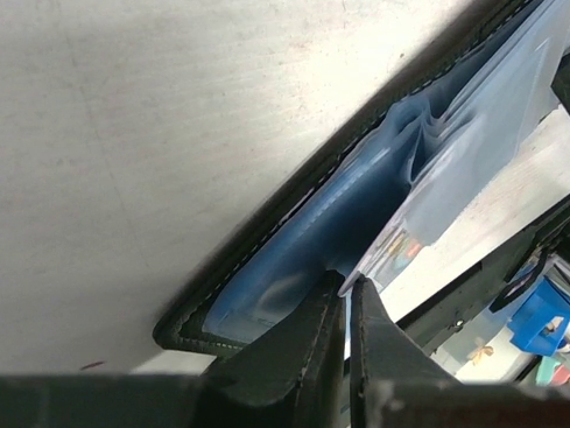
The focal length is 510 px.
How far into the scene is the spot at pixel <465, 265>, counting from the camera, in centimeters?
Estimated at 30.8 centimeters.
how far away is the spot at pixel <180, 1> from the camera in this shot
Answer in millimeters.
Its depth is about 70 millimeters.
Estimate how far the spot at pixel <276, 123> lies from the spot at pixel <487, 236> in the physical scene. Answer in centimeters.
It comes to 23.8 centimeters.
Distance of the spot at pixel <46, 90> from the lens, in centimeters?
Approximately 6.8 centimeters.
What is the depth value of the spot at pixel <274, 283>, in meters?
Its depth is about 0.128 meters.
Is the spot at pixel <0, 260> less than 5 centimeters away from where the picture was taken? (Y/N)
N
